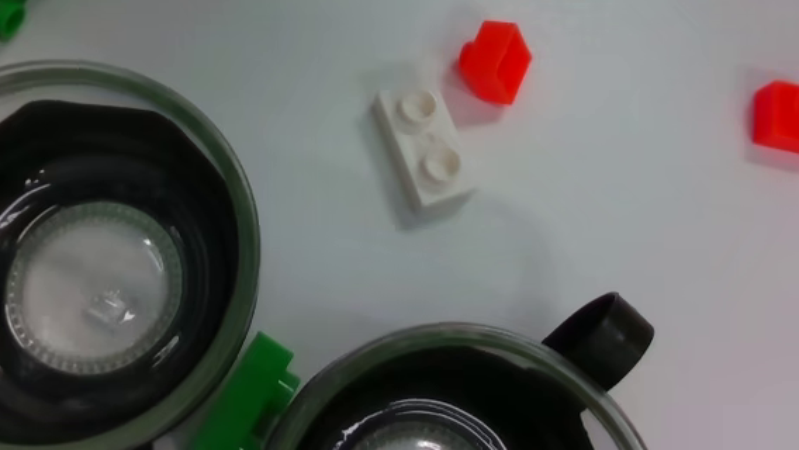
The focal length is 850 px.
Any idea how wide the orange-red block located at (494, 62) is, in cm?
1.8 centimetres
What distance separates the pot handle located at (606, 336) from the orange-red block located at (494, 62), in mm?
73 millimetres
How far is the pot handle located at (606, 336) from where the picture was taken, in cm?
17.3 centimetres
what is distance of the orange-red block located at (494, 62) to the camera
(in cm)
21.6 centimetres
